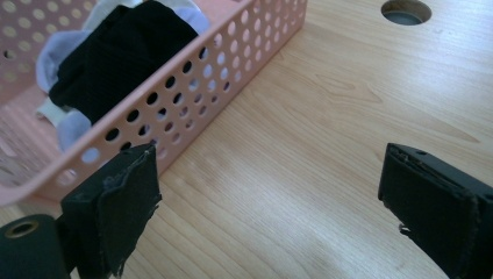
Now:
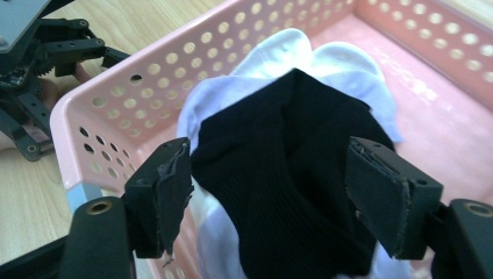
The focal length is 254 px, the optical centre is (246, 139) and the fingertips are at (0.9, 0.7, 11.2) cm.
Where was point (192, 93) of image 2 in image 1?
[46, 45]
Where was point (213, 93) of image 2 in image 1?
[67, 44]
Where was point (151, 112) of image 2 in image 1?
[7, 64]
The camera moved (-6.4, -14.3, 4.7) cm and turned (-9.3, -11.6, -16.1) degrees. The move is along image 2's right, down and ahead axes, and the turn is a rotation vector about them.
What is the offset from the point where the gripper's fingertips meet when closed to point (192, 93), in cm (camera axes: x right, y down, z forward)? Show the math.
Match in image 1: (46, 45)
Lens distortion: small
Corrected for the turn = (46, 45) rotated by (9.3, 11.6, 16.1) degrees = (142, -35)
Shift in y = -35 - 93 = -128 px
Pixels from centre = -35 - 139 = -174 px
Depth = (focal length * move down - pixels from centre * move ahead) / shift = (254 * (-14.3) - (-174) * 4.7) / (-128) = (-3632.2 - (-817.8)) / (-128) = -2814.4 / (-128) = 22.0 cm
Right of the camera = (x - centre x) * depth / focal length = (192 - 246) * 22.0 / 254 = -4.7 cm
Down from the camera = (y - centre y) * depth / focal length = (93 - 139) * 22.0 / 254 = -4.0 cm
From the fingertips = (right, down, depth) - fingertips = (-4.7, -4.0, 22.0) - (0.9, 0.7, 11.2) = (-5.6, -4.7, 10.8) cm
Would closing now pinch that exact spot? no
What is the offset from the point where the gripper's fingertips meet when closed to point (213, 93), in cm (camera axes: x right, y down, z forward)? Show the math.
Match in image 1: (67, 44)
Lens distortion: small
Corrected for the turn = (67, 44) rotated by (9.3, 11.6, 16.1) degrees = (160, -33)
Shift in y = -33 - 93 = -126 px
Pixels from centre = -33 - 139 = -172 px
Depth = (focal length * move down - pixels from centre * move ahead) / shift = (254 * (-14.3) - (-172) * 4.7) / (-126) = (-3632.2 - (-808.4)) / (-126) = -2823.8 / (-126) = 22.4 cm
Right of the camera = (x - centre x) * depth / focal length = (213 - 246) * 22.4 / 254 = -2.9 cm
Down from the camera = (y - centre y) * depth / focal length = (93 - 139) * 22.4 / 254 = -4.1 cm
From the fingertips = (right, down, depth) - fingertips = (-2.9, -4.1, 22.4) - (0.9, 0.7, 11.2) = (-3.8, -4.8, 11.2) cm
Would closing now pinch that exact spot? no
